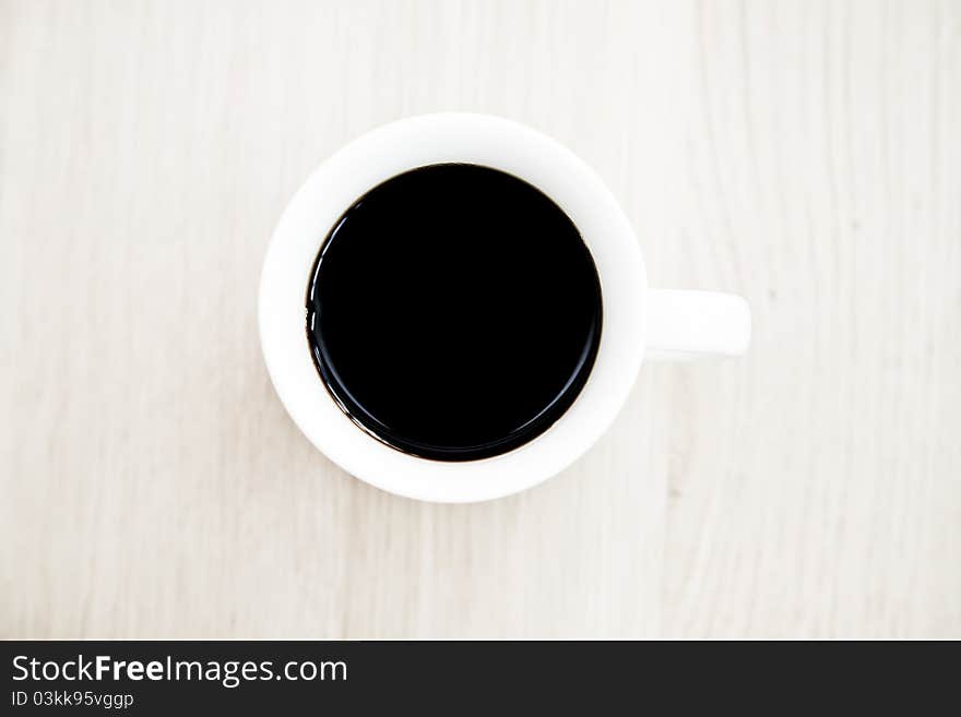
> From this vantage point, how far off is the cup handle? [mm]
Relative to the camera, the cup handle sits at a depth of 264 mm.
> From this vantage point, how far off is the white ceramic mug? [mm]
Relative to the camera, the white ceramic mug sits at a depth of 267 mm.
> From this vantage point, how far off is the spot at 662,193? [mm]
Relative to the camera, the spot at 662,193 sits at a depth of 323 mm.
> From this vantage point, how far off is the spot at 701,200? [mm]
Relative to the camera, the spot at 701,200 sits at a depth of 324 mm.
> From this vantage point, how far off is the spot at 535,549? [mm]
Relative to the camera, the spot at 535,549 sits at a depth of 318 mm.
> From this vantage point, how far off is the spot at 143,453? [mm]
Relative to the camera, the spot at 143,453 sits at a depth of 314 mm.
> Estimate the distance that separates the white ceramic mug at pixel 610,258 and the spot at 143,453. [mm]
In the real scene, the white ceramic mug at pixel 610,258 and the spot at 143,453 are separated by 145 mm, point to point.
